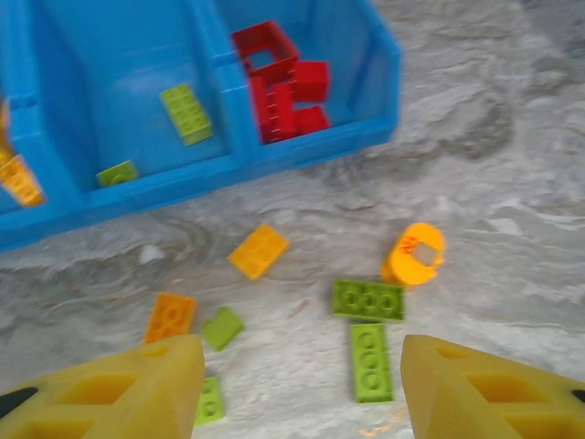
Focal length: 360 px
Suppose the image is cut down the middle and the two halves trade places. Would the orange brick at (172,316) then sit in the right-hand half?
yes

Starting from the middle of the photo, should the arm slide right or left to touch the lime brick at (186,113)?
left

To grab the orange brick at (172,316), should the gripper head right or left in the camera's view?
left

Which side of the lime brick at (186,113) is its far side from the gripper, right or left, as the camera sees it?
left

